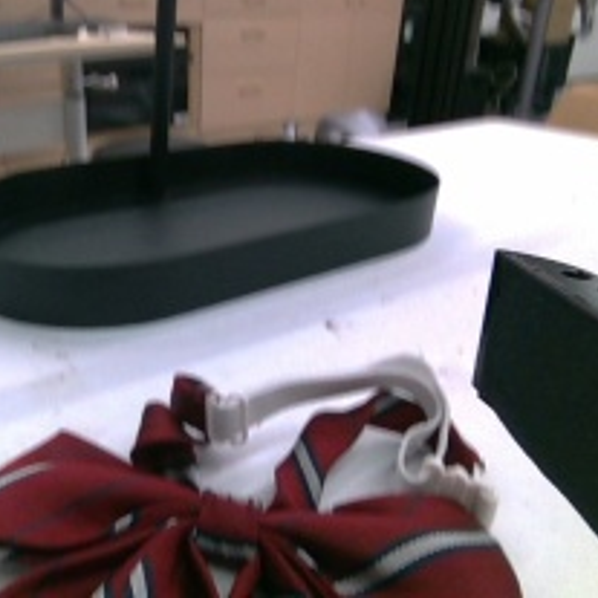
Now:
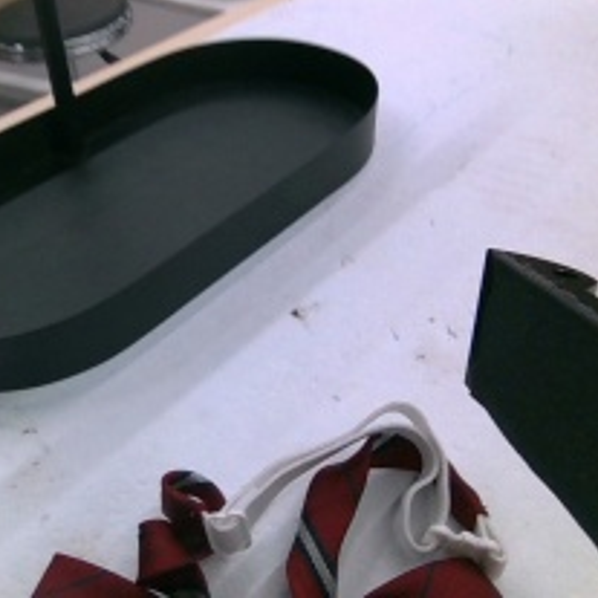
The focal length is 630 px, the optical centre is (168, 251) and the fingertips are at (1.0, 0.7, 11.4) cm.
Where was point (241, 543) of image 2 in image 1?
[237, 434]
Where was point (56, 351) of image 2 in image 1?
[96, 301]
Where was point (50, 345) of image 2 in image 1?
[91, 294]
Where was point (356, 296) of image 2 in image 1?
[390, 323]
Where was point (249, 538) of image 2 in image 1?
[246, 434]
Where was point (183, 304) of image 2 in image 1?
[223, 300]
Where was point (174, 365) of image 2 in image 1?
[205, 338]
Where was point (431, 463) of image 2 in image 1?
[434, 414]
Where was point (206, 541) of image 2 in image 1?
[205, 428]
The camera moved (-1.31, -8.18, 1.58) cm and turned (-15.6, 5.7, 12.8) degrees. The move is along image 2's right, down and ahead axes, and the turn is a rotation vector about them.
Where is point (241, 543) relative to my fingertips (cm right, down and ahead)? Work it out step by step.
In image 1: (237, 434)
Lens distortion: small
Without the rotation = (237, 434) rotated by (15.6, -5.7, -12.8) degrees = (191, 246)
Disparity in y = 246 - 543 = -297 px
Pixels from centre = 246 - 251 = -5 px
Depth = (focal length * move down - pixels from centre * move ahead) / disparity = (630 * (-8.18) - (-5) * 1.58) / (-297) = (-5153.4 - (-7.9)) / (-297) = -5145.5 / (-297) = 17.3 cm
Right of the camera = (x - centre x) * depth / focal length = (241 - 168) * 17.3 / 630 = 2.0 cm
Down from the camera = (y - centre y) * depth / focal length = (543 - 251) * 17.3 / 630 = 8.0 cm
Offset = (right, down, depth) - fingertips = (2.0, 8.0, 17.3) - (1.0, 0.7, 11.4) = (1.0, 7.3, 5.9) cm
Between the fingers? no
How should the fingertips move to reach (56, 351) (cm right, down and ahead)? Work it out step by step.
In image 1: (96, 301)
Lens distortion: small
Without the rotation = (96, 301) rotated by (15.6, -5.7, -12.8) degrees = (24, 151)
Disparity in y = 151 - 351 = -200 px
Pixels from centre = 151 - 251 = -100 px
Depth = (focal length * move down - pixels from centre * move ahead) / disparity = (630 * (-8.18) - (-100) * 1.58) / (-200) = (-5153.4 - (-158)) / (-200) = -4995.4 / (-200) = 25.0 cm
Right of the camera = (x - centre x) * depth / focal length = (56 - 168) * 25.0 / 630 = -4.4 cm
Down from the camera = (y - centre y) * depth / focal length = (351 - 251) * 25.0 / 630 = 4.0 cm
Offset = (right, down, depth) - fingertips = (-4.4, 4.0, 25.0) - (1.0, 0.7, 11.4) = (-5.4, 3.3, 13.6) cm
Between the fingers? no
